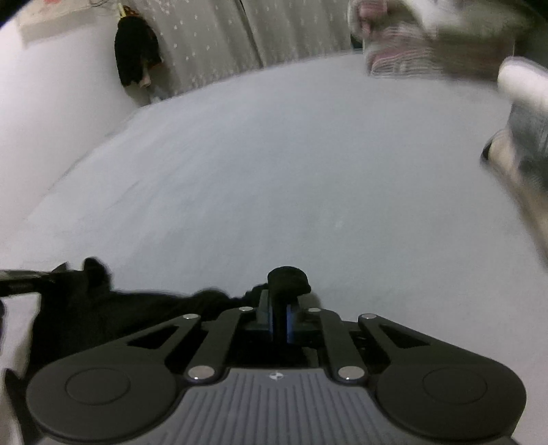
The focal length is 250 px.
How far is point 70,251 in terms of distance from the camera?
341mm

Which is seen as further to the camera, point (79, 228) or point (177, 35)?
point (177, 35)

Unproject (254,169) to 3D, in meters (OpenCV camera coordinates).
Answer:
(-0.027, -0.087, 0.322)

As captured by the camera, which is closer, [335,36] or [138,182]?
[138,182]

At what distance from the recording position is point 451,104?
1.075 ft

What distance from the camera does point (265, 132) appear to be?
1.333 feet

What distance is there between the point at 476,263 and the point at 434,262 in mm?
36

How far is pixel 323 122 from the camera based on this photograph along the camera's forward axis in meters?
0.376

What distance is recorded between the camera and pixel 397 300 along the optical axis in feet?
0.497

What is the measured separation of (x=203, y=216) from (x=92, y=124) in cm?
226.6

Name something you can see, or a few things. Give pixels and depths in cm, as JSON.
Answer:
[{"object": "dark item hanging", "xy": [135, 55], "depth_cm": 168.8}, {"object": "pale curtain", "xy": [212, 43], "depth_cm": 178.0}]

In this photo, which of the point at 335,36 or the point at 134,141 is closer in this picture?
the point at 134,141

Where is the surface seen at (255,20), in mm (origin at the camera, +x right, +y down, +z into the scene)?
(-167, -1852, 1574)

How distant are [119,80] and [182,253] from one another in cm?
266.4

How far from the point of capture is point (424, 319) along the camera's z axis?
0.136 m

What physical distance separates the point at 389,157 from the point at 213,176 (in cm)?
23.2

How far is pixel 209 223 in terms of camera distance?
0.268 meters

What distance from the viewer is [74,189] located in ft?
2.095
